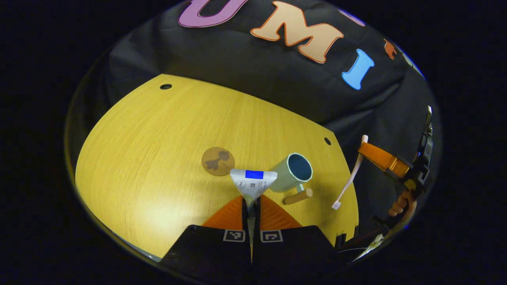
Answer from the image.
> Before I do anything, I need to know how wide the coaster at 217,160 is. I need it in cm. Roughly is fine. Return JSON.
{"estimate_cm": 8}
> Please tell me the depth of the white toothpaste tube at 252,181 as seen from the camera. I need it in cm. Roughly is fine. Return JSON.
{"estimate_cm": 12}
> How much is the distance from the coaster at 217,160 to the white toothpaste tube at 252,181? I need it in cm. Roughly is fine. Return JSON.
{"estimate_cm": 20}
